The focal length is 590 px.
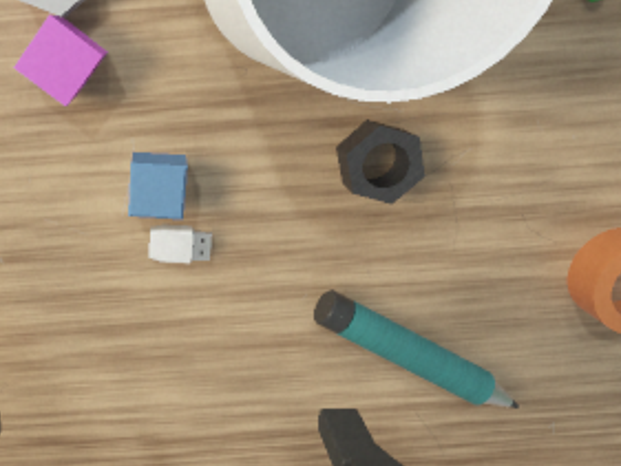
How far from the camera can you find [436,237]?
31.5 cm

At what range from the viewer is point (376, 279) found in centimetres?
31.5

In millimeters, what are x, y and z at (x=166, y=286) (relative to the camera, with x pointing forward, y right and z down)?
(291, -72, 27)

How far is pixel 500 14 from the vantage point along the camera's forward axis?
7.29 inches

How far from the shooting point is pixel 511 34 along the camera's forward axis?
17.4 cm

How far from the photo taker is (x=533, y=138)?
308 millimetres

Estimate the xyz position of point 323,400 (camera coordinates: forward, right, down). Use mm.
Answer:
(334, 4, 89)

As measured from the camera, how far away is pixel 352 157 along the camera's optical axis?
0.893 feet

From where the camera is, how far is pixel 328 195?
29.4cm

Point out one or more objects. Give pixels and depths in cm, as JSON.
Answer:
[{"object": "plug", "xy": [180, 244], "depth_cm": 27.5}, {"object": "block", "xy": [60, 58], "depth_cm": 21.8}, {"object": "nut", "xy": [396, 173], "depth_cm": 28.9}, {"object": "cube", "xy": [158, 186], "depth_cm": 24.8}, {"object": "marker", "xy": [409, 350], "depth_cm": 31.2}]

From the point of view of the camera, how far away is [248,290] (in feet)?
0.990
